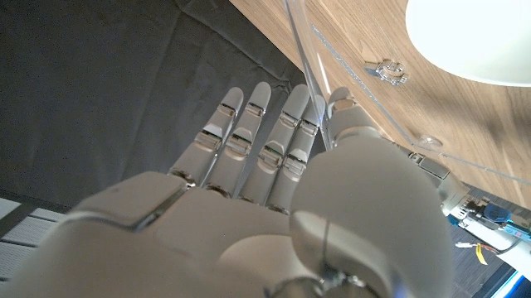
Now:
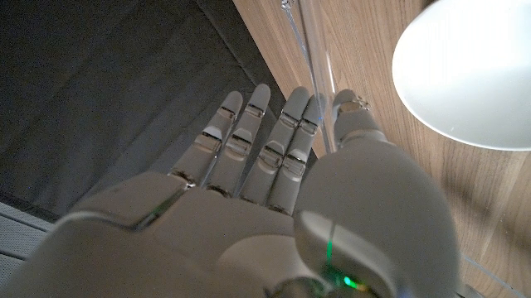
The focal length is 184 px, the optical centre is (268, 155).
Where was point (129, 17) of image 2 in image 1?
[163, 64]
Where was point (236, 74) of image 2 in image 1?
[258, 75]
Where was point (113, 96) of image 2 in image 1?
[169, 131]
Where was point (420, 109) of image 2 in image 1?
[454, 63]
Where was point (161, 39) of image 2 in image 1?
[190, 71]
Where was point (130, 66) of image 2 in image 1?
[174, 103]
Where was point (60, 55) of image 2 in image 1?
[128, 113]
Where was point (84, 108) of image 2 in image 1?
[153, 148]
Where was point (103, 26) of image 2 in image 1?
[148, 79]
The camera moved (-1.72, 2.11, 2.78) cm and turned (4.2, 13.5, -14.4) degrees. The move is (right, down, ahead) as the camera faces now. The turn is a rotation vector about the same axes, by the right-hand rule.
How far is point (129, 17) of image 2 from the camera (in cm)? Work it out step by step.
Same point in image 1: (163, 64)
Lens distortion: small, but non-square pixels can throw off triangulation
Depth ≈ 48.7 cm
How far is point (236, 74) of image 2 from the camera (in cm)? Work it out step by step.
Same point in image 1: (258, 75)
Lens distortion: small, but non-square pixels can throw off triangulation
Depth ≈ 63.7 cm
